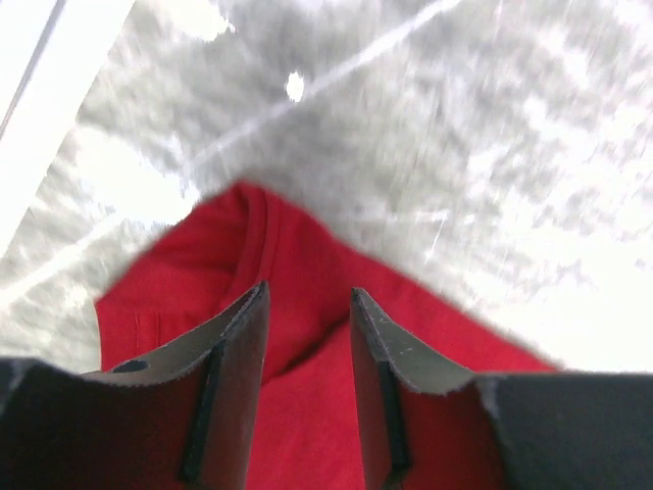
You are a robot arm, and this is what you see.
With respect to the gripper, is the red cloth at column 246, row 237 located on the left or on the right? Left
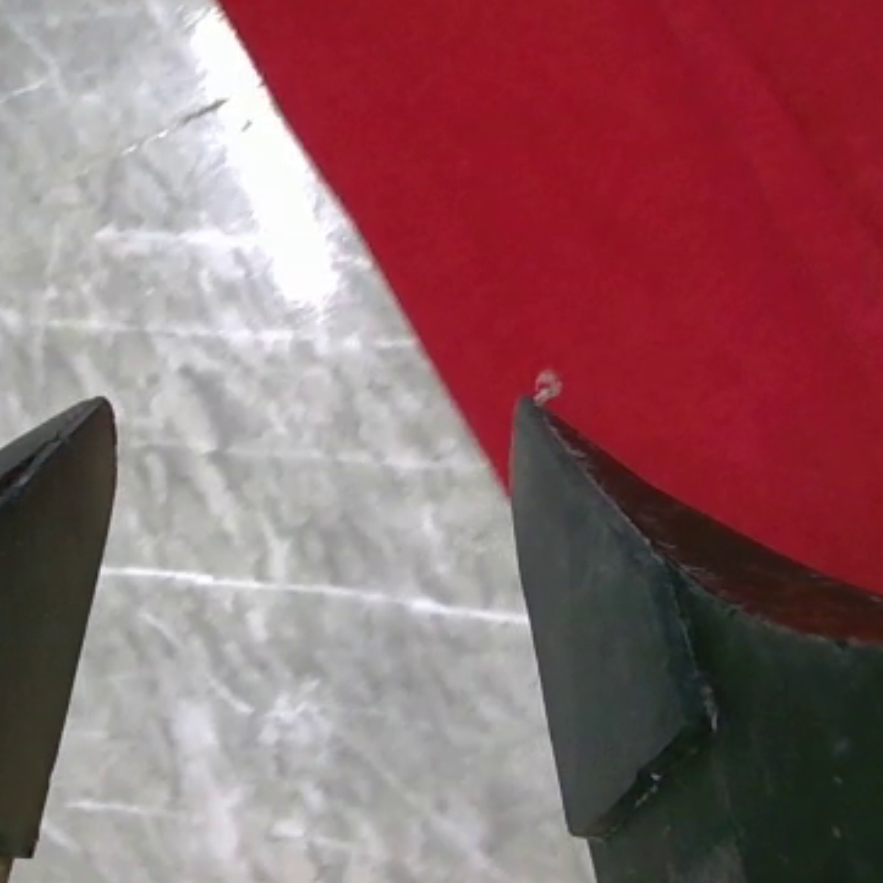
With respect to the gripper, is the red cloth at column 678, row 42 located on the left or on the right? Right
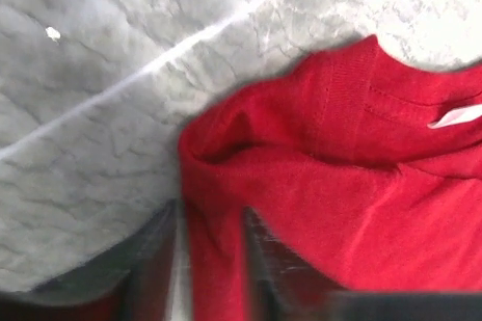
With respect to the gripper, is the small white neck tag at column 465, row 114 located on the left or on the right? Right
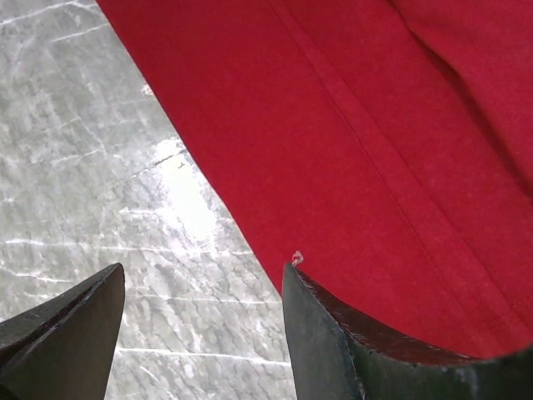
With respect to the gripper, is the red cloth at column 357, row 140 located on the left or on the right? Right
